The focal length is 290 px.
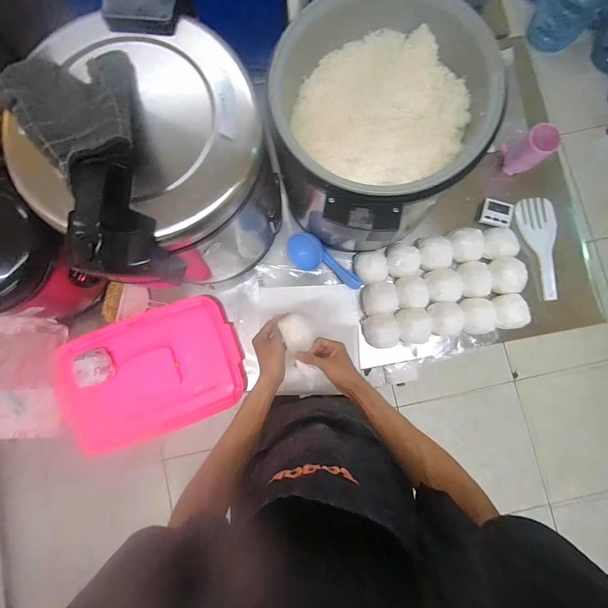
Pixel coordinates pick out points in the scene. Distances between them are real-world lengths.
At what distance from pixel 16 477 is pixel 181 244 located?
183.6 cm

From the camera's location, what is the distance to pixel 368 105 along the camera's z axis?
55.8 cm

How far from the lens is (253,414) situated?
0.481m

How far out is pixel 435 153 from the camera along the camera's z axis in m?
0.515

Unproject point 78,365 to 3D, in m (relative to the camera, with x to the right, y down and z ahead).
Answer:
(-0.519, 0.140, 0.675)

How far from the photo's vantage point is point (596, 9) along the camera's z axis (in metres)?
1.439

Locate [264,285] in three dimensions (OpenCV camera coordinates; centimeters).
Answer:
(-10.2, -4.7, 75.7)

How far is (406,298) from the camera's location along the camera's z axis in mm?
691

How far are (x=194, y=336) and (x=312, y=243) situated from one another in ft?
1.228

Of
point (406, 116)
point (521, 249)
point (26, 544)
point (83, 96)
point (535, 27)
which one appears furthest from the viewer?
point (535, 27)

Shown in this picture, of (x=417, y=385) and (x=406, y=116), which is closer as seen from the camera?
(x=406, y=116)

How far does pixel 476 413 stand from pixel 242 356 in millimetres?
1417

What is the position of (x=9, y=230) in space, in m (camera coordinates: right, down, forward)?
(-0.542, -0.136, 0.540)

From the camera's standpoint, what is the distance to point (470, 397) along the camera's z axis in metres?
1.568

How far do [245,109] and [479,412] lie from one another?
172.9 cm

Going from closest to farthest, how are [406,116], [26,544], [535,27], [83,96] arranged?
1. [83,96]
2. [406,116]
3. [26,544]
4. [535,27]

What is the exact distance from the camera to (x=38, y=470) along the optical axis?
145.9 centimetres

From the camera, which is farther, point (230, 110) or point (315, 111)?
point (315, 111)

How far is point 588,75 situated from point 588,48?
0.122 m

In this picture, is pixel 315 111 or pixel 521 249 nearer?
pixel 315 111

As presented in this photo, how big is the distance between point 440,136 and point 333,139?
195 mm

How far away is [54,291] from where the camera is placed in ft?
2.069

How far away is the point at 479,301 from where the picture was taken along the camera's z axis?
0.691 metres
